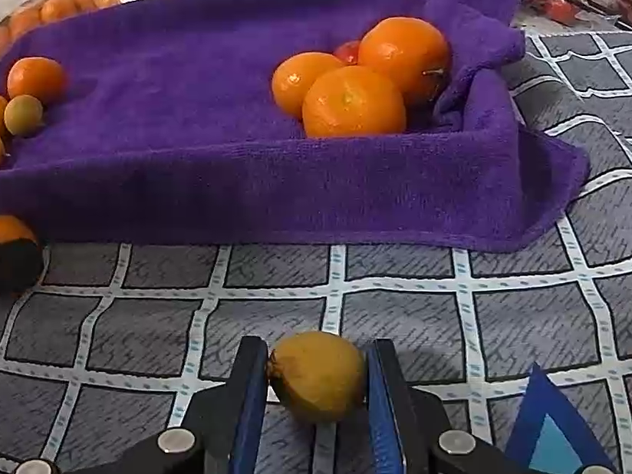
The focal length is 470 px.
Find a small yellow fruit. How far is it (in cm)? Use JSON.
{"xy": [317, 373], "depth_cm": 10.9}
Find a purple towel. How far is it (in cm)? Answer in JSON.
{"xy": [182, 166], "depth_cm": 15.6}
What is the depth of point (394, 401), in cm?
9.1
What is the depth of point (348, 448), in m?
0.12
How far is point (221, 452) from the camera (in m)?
0.08
